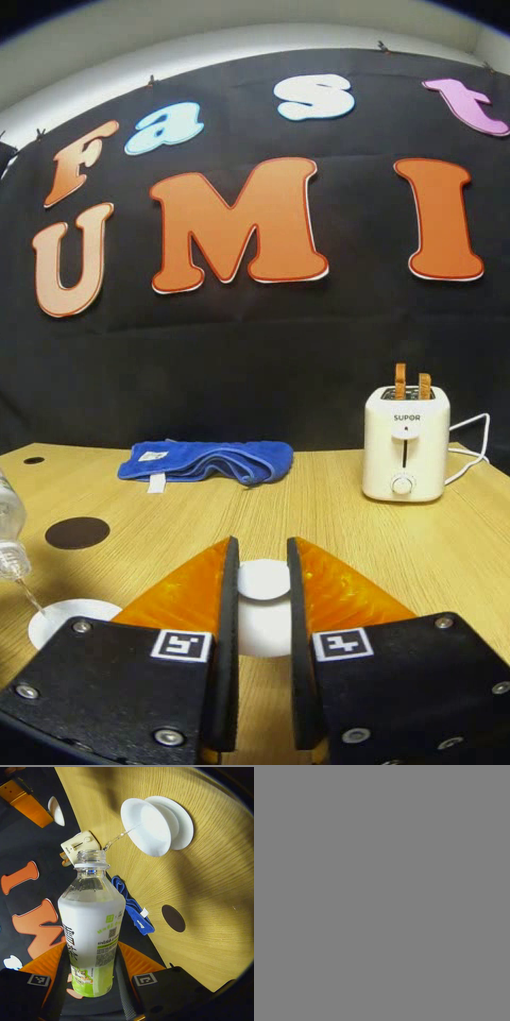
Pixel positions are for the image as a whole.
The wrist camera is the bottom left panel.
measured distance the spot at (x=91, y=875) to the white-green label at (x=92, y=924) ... 4 centimetres.
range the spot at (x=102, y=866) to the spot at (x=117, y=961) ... 10 centimetres.
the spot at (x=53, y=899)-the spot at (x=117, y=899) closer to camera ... The spot at (x=117, y=899).
